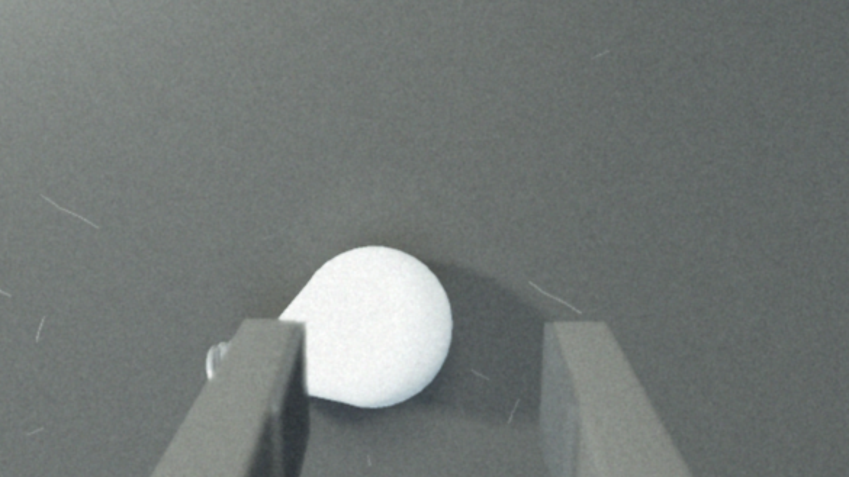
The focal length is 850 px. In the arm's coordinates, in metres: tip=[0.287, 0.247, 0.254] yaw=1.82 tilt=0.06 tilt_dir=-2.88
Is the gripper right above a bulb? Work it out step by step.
Bulb: at (370, 328)
Where the gripper would land: (428, 128)
Error right in the image ~ -0.017 m
Error up in the image ~ -0.056 m
Image right, in the arm's axes = (cos(yaw), sin(yaw)) = (cos(1.82), sin(1.82)) = (-0.247, 0.969)
Image up, in the arm's axes = (-sin(yaw), cos(yaw)) = (-0.969, -0.247)
Move = error right * image right + error up * image up = -0.017 * (-0.247, 0.969) + (-0.056) * (-0.969, -0.247) = (0.058, -0.003) m
Target = tip + move = (0.287, 0.247) + (0.058, -0.003) = (0.345, 0.244) m
Length of the move = sqrt(0.058**2 + (-0.003)**2) = 0.058 m
Lined up (within 0.02 m)? 0.058 >= 0.02, so no
